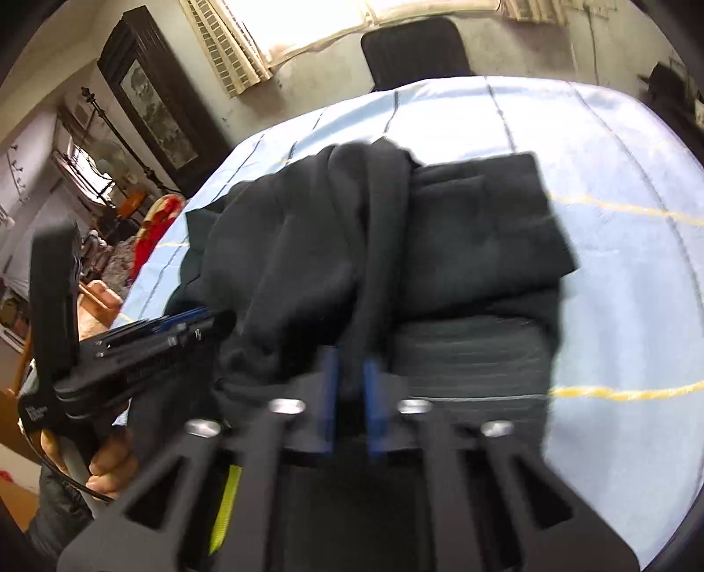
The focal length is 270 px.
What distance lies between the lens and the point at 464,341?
0.131 meters

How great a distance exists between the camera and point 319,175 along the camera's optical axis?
0.544 feet

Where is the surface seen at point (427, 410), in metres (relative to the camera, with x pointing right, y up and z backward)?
(0.024, -0.037, -0.075)

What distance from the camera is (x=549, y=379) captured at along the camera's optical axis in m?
0.104

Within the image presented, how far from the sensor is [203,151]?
1307 mm

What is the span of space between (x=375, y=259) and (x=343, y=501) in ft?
0.413

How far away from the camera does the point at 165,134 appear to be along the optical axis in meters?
1.240

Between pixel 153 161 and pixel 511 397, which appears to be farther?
pixel 153 161

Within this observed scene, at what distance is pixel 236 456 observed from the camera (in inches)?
2.36

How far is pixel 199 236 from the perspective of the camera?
252mm

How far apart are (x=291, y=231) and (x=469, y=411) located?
0.138m

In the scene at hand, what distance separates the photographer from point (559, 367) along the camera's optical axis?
0.355 feet

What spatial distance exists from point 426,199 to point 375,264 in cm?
6.1

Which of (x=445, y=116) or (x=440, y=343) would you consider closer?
(x=440, y=343)

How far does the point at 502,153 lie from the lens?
0.214 m

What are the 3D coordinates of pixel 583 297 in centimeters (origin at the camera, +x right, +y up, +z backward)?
(14.2, -0.5, -12.0)

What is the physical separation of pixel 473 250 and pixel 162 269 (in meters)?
0.431

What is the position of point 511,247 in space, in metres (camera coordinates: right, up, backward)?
(0.090, 0.023, -0.131)

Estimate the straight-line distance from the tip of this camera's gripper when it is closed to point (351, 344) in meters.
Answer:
0.010

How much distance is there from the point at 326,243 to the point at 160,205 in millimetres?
1550

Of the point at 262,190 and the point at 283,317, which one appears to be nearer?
the point at 283,317

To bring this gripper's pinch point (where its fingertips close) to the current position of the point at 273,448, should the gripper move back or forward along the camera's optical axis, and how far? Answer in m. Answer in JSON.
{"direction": "back", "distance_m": 0.072}

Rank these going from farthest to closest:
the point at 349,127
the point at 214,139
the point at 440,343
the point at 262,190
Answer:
the point at 214,139 → the point at 349,127 → the point at 262,190 → the point at 440,343

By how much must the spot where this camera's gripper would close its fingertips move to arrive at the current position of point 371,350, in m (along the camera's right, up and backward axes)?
(0.010, 0.007, 0.000)

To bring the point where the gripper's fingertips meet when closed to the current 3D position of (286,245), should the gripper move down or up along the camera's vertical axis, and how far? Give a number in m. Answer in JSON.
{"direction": "up", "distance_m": 0.062}

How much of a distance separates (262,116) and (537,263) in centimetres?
156.9

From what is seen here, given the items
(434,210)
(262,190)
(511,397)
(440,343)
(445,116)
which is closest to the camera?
(511,397)
